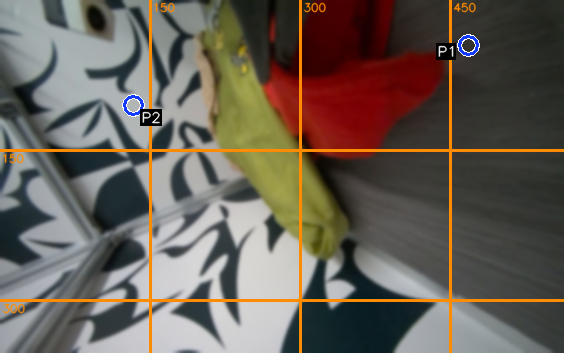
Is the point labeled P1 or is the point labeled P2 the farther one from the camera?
point labeled P2
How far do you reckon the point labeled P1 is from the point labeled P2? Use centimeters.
63.1
